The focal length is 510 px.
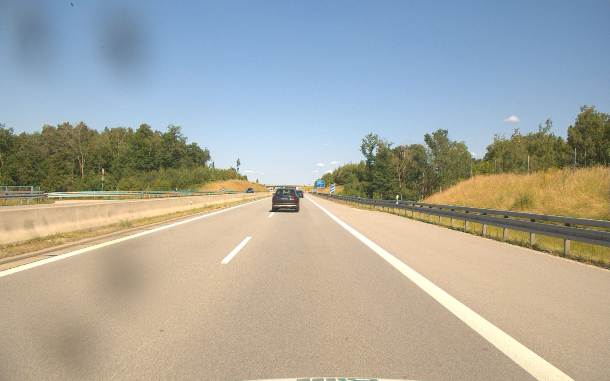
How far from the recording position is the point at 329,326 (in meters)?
5.85

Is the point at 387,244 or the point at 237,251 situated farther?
the point at 387,244

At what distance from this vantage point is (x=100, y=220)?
1806 centimetres

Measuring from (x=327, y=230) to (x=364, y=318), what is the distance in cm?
1365

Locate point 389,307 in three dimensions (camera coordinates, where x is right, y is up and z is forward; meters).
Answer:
(1.06, -1.53, 6.84)

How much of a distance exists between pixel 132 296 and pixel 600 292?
279 inches

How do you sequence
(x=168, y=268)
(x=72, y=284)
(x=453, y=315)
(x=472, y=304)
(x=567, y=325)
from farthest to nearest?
(x=168, y=268) → (x=72, y=284) → (x=472, y=304) → (x=453, y=315) → (x=567, y=325)

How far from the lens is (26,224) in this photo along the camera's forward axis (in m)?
13.2

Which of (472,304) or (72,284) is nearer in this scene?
(472,304)

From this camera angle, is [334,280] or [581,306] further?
[334,280]

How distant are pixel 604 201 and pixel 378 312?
49.1 ft

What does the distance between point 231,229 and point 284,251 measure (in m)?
7.20

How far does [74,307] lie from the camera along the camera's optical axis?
6.53 m

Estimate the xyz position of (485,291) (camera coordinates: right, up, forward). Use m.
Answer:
(2.71, -1.54, 7.91)

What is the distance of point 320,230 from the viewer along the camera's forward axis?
1980cm

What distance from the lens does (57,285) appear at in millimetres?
8035

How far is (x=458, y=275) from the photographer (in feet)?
30.9

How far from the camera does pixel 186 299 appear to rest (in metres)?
7.10

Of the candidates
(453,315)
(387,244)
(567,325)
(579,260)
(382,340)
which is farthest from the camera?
(387,244)

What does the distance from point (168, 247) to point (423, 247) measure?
271 inches

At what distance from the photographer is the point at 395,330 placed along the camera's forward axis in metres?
5.65

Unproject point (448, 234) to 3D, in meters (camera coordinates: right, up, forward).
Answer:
(4.99, -1.62, 18.54)

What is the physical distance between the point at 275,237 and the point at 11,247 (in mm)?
7469
